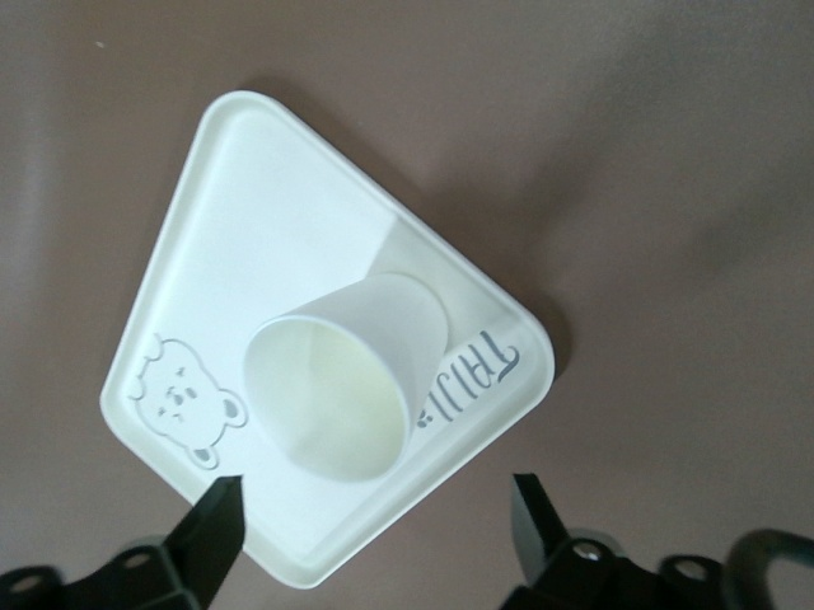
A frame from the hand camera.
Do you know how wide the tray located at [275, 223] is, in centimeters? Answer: 22.0
